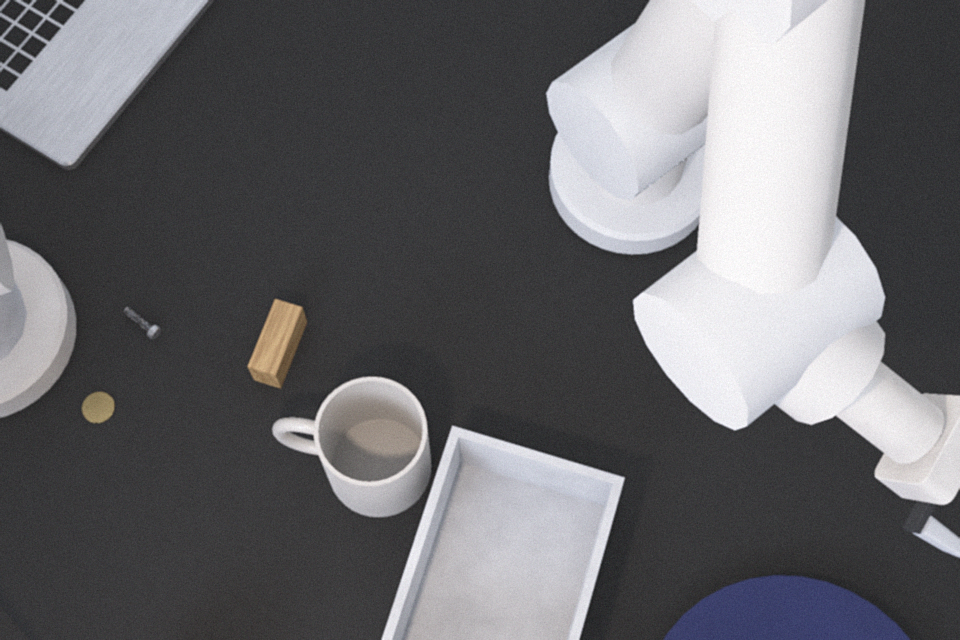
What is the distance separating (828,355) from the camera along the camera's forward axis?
83.7 centimetres

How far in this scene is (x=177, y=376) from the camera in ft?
3.618

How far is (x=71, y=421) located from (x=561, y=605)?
1.328 feet

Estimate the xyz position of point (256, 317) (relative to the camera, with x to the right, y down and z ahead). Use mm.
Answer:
(-179, -2, 1120)

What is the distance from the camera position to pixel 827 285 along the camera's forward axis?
0.820m

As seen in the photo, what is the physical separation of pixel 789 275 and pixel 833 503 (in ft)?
1.060

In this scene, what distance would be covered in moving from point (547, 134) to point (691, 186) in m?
0.135

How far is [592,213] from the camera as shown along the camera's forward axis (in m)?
1.114

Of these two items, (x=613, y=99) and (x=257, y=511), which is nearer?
(x=613, y=99)

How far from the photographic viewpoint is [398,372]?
3.623ft

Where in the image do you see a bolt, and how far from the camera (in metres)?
[143,323], 1.109 metres

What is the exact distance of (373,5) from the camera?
1221 mm

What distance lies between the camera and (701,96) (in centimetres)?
91.4

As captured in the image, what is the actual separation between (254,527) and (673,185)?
1.382 feet

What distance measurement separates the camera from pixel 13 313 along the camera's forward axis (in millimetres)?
1054

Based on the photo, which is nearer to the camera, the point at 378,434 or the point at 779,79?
the point at 779,79

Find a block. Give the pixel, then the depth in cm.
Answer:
(277, 343), 107.7 cm

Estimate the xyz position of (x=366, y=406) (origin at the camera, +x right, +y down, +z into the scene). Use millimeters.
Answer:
(-85, 65, 1052)

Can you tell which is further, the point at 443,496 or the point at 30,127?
the point at 30,127
